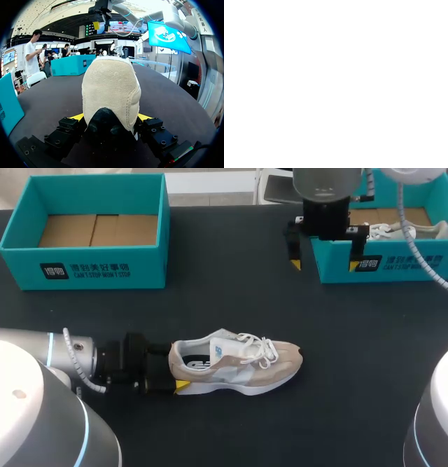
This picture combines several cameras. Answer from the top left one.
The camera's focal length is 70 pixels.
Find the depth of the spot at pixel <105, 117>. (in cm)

I'd estimate 6.2 cm.

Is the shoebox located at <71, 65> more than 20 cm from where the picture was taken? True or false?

true

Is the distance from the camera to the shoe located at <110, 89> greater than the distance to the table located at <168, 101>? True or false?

false

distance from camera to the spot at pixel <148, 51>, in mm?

Looks like 4888 mm.

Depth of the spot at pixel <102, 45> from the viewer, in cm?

Roughly 594.4 cm from the viewpoint.

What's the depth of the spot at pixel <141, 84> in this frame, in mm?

About 327 mm.

